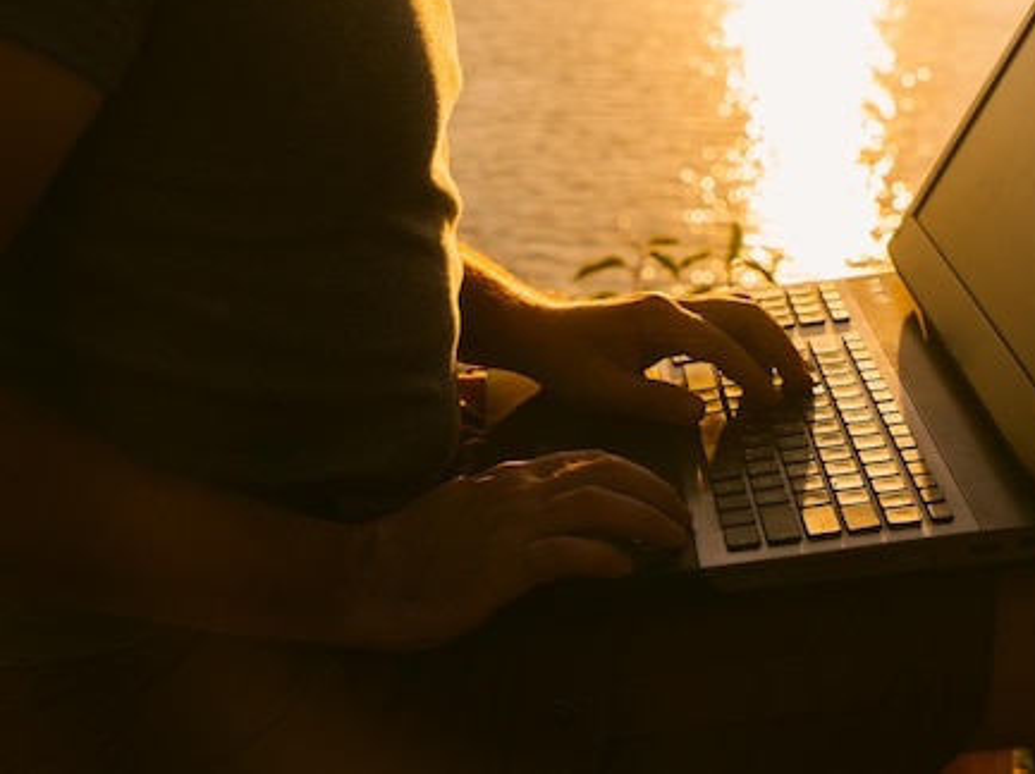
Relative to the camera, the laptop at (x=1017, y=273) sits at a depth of 104.6 centimetres.
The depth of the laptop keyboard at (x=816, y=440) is 102.4 centimetres.
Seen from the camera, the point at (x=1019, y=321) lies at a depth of 102.2 centimetres.
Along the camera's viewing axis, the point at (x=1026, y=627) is 94.5 centimetres out.
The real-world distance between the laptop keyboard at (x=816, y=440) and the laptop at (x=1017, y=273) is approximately 11.6 centimetres.
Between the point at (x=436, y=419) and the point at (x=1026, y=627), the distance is 25.1 centimetres.
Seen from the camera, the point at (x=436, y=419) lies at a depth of 97.3 centimetres.
